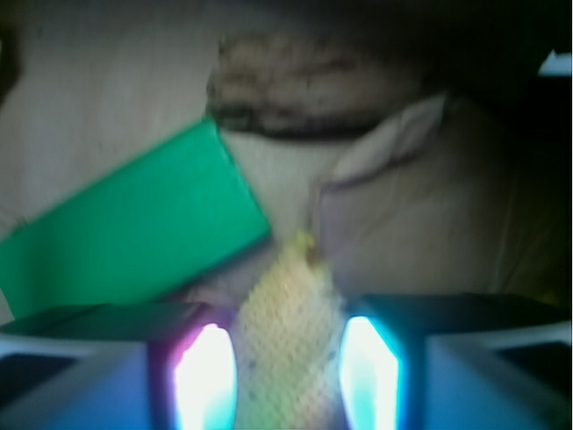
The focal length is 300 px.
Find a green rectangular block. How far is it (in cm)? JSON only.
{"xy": [177, 210], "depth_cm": 6.4}
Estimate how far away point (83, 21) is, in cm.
7.9
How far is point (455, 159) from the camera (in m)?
0.070
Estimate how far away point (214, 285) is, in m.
0.077
